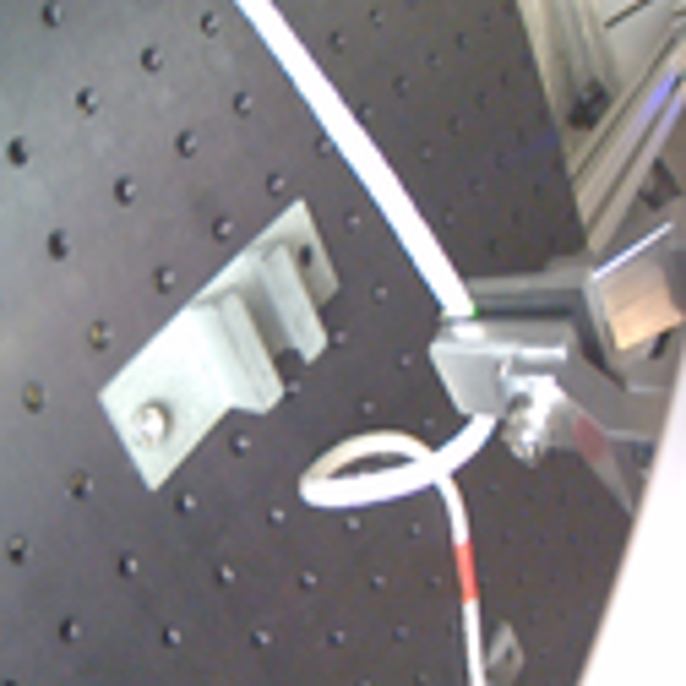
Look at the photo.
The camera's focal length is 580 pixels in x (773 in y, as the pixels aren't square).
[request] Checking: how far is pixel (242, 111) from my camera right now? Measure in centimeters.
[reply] ~20.2 centimeters
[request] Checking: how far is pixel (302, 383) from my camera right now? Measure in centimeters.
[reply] ~20.8 centimeters
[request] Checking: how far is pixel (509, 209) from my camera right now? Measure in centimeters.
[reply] ~28.1 centimeters
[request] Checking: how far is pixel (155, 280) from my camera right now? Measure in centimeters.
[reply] ~17.8 centimeters
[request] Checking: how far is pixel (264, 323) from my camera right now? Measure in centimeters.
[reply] ~19.5 centimeters
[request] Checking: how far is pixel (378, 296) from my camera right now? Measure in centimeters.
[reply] ~23.3 centimeters
